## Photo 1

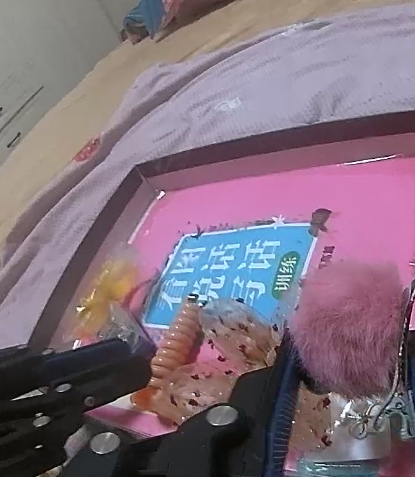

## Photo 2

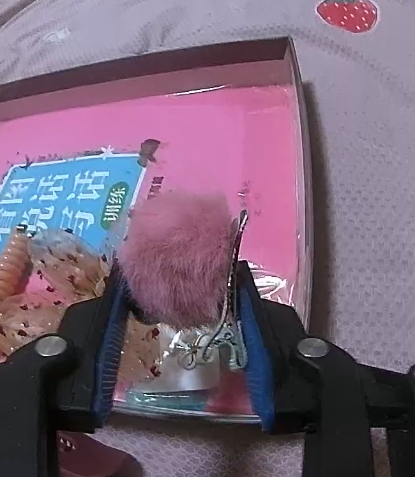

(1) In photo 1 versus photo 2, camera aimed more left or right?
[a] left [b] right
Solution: a
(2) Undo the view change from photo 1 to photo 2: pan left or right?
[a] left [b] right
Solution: a
